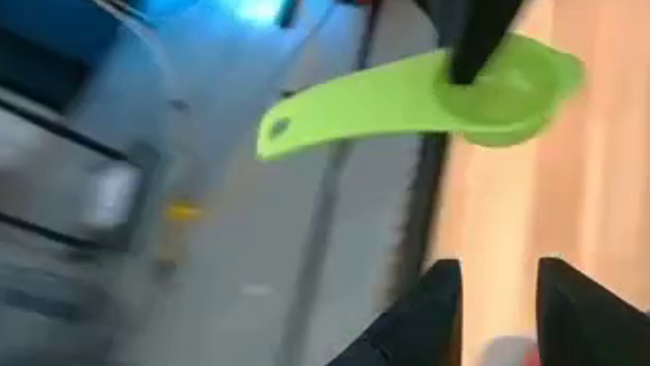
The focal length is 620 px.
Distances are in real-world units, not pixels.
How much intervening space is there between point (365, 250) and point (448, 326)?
187.5 centimetres

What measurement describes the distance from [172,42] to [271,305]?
98.67 inches

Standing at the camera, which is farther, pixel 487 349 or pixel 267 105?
pixel 267 105

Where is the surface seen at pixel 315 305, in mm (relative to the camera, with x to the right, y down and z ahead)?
(-21, 391, 2005)

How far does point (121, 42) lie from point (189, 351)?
3005 millimetres

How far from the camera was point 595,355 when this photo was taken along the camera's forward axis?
7.0 cm

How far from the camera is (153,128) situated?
12.211 feet

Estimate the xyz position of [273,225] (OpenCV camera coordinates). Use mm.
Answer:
(-180, 161, 2391)

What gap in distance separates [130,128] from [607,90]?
3788mm

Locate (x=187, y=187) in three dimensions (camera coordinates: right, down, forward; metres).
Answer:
(-0.628, 0.022, 3.082)

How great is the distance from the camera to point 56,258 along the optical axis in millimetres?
3497

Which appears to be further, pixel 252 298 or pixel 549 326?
pixel 252 298

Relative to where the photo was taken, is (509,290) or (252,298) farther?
(252,298)

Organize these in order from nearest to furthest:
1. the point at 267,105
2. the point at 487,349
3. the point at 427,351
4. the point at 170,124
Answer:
1. the point at 427,351
2. the point at 487,349
3. the point at 267,105
4. the point at 170,124

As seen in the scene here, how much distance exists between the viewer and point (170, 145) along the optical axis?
345.6cm

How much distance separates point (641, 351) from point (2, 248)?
378.3 cm

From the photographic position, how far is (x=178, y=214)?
9.926ft

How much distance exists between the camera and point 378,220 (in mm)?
1955

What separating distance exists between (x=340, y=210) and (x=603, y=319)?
204.7 centimetres

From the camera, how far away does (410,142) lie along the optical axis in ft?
6.575

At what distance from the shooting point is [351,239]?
79.12 inches

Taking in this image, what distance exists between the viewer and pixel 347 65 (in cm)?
250.1

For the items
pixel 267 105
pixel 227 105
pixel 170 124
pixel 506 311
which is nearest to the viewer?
pixel 506 311
